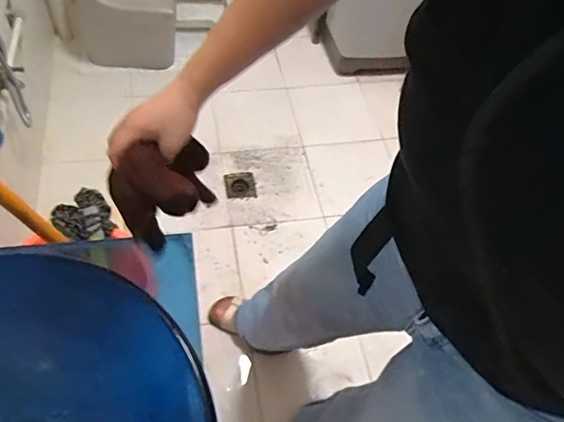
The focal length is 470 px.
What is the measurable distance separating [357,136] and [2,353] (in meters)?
1.49

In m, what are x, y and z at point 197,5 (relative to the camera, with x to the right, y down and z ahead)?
(-0.360, -0.873, 1.928)

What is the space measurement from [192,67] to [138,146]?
0.360ft

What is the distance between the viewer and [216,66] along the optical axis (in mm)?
488

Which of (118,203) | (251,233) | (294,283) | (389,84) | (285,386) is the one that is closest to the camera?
(118,203)

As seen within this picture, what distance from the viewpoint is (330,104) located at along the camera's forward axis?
179.5 cm

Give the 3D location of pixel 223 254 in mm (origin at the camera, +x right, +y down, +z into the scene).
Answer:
(-177, 124, 1398)

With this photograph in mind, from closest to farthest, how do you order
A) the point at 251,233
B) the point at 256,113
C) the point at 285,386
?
the point at 285,386 → the point at 251,233 → the point at 256,113

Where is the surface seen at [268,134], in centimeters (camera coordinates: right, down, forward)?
(-5.1, -27.7, 167.0)

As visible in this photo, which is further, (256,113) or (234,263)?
(256,113)

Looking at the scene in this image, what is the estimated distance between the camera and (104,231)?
1.03 metres

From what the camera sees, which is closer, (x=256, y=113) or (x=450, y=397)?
(x=450, y=397)

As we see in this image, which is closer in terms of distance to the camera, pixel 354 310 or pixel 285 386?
pixel 354 310

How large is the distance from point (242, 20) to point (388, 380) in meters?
0.55

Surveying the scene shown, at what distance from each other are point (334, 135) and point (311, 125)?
100 millimetres

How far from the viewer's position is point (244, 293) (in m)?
1.33

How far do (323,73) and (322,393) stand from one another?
1.12 metres

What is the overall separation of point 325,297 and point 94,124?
1068 millimetres

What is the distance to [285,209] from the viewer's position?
151.2cm

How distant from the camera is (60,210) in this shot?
1.03 m

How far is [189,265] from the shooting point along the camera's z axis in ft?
2.23

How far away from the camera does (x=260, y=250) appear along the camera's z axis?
1427 millimetres

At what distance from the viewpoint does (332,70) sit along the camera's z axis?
5.872 ft
